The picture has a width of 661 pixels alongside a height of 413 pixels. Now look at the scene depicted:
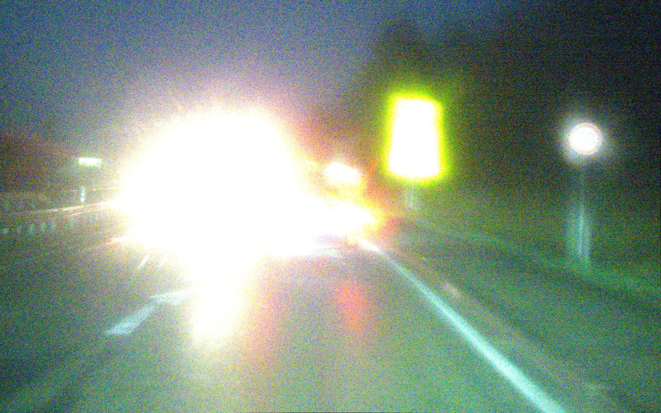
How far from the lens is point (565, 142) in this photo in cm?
2244

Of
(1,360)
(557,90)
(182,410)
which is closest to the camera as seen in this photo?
(182,410)

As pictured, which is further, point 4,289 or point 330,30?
point 330,30

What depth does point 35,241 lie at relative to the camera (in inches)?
1004

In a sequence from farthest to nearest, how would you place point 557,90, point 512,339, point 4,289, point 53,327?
1. point 557,90
2. point 4,289
3. point 53,327
4. point 512,339

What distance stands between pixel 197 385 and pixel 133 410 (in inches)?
41.9

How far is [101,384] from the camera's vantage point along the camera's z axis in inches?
352

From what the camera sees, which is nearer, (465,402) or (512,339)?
(465,402)

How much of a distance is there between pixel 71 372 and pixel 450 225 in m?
47.9

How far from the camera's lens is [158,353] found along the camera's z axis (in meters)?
10.3

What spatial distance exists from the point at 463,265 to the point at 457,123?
6.75 meters

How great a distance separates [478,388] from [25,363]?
3944mm

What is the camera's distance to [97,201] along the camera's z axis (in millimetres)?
33751

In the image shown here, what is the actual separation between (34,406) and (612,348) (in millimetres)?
4824

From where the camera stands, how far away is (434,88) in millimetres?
56267

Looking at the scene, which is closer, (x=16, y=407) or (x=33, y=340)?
(x=16, y=407)

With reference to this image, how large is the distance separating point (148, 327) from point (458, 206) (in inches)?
1745

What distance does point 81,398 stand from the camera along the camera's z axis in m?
8.34

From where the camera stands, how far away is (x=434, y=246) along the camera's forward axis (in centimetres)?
5634

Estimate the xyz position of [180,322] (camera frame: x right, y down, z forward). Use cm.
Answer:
(-155, 126, 1239)

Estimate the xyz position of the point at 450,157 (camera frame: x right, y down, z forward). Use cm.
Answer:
(582, -211, 5634)

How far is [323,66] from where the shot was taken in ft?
184

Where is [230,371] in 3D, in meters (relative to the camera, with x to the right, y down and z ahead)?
(-0.79, 1.36, 9.55)
